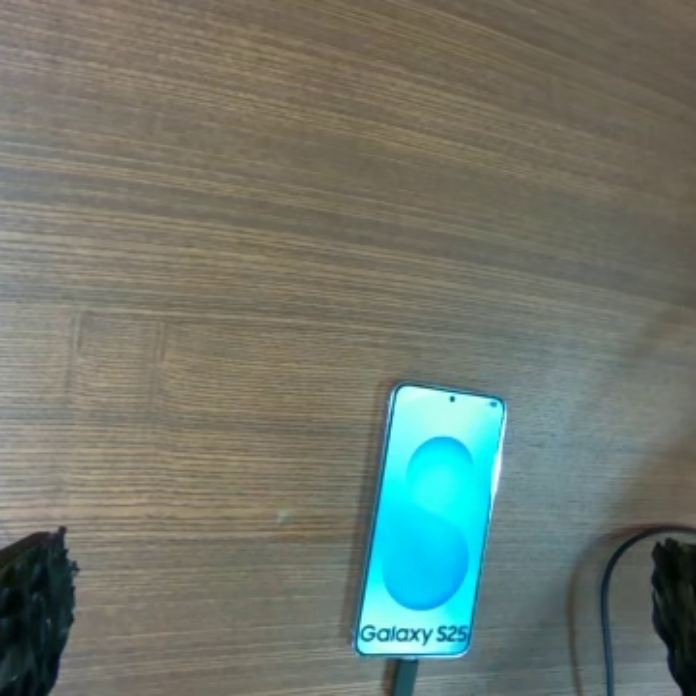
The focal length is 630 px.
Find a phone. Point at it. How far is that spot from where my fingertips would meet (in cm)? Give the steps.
Where the fingertips would meet: pixel (370, 571), depth ≈ 9.5 cm
Phone: pixel (445, 422), depth ≈ 34.3 cm
Ahead = object depth - fingertip depth = 34.3 - 9.5 = 24.8 cm
Right of the fingertips ≈ 3.9 cm
Down from the fingertips ≈ 0.6 cm
Straight-line distance = √(ahead² + right² + down²) = √(24.8² + 3.9² + 0.6²) = 25.1 cm
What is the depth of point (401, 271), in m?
0.341
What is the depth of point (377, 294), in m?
0.337
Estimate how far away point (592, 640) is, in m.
0.392
